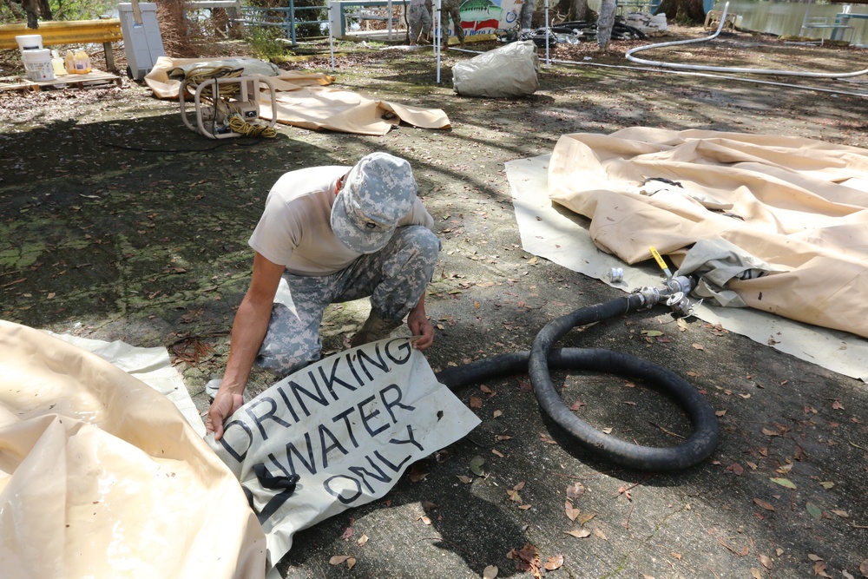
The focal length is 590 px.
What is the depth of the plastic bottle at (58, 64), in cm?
835.9
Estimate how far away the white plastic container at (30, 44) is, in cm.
777.3
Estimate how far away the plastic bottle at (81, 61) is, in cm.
846.1
